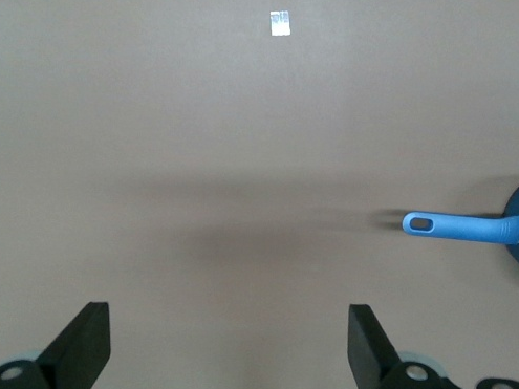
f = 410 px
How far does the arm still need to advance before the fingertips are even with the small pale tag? 39.5 centimeters
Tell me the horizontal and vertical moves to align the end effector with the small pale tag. right: 4.2 centimeters, then up: 20.7 centimeters
